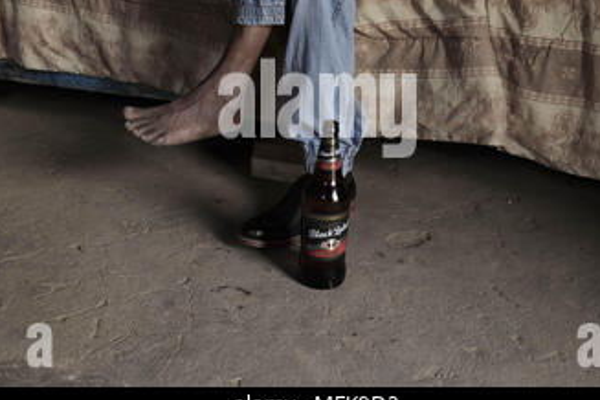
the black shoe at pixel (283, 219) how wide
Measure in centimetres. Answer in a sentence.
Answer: The span of the black shoe at pixel (283, 219) from edge to edge is 8 cm.
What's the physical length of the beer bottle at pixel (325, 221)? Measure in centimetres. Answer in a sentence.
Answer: At its longest, the beer bottle at pixel (325, 221) measures roughly 28 cm.
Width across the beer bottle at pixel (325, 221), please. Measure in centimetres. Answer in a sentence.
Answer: The beer bottle at pixel (325, 221) has a width of 8 cm.
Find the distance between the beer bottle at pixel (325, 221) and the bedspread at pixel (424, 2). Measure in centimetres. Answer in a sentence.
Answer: The Euclidean distance from the beer bottle at pixel (325, 221) to the bedspread at pixel (424, 2) measures 54 cm.
